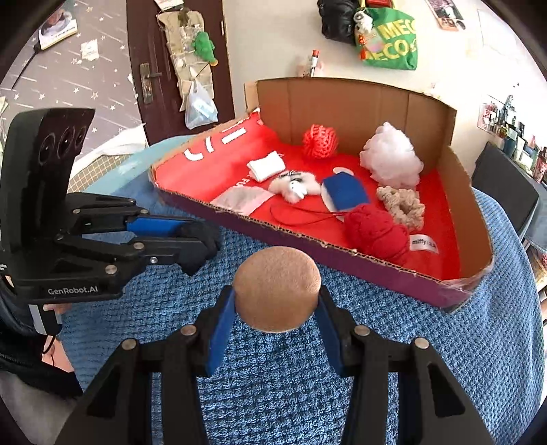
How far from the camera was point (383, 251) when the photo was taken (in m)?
0.15

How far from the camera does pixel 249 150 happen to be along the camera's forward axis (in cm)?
33.9

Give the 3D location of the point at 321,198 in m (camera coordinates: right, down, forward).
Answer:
(0.057, -0.047, 0.242)

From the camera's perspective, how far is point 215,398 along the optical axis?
10.3cm

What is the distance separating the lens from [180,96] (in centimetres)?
100.0

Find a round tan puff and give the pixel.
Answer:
[277, 289]

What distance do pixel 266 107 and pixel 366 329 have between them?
0.41 m

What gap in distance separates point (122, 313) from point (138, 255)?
9.6cm

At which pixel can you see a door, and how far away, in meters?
(162,105), 0.931 meters

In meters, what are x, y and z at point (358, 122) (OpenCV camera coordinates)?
(0.141, -0.193, 0.292)

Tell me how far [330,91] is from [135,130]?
1.01 m

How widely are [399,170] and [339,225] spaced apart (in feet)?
0.42

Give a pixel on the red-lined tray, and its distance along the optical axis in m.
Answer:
(342, 255), 0.140 m

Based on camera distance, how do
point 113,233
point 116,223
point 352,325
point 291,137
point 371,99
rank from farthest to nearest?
1. point 291,137
2. point 371,99
3. point 113,233
4. point 116,223
5. point 352,325

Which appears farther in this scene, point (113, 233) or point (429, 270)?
point (113, 233)

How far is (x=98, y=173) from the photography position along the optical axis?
71.3 centimetres

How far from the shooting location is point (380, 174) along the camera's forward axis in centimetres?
24.9

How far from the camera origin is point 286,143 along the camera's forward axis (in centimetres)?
39.2

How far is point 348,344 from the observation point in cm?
7.1

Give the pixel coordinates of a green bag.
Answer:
(390, 37)

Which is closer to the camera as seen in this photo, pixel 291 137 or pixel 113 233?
pixel 113 233
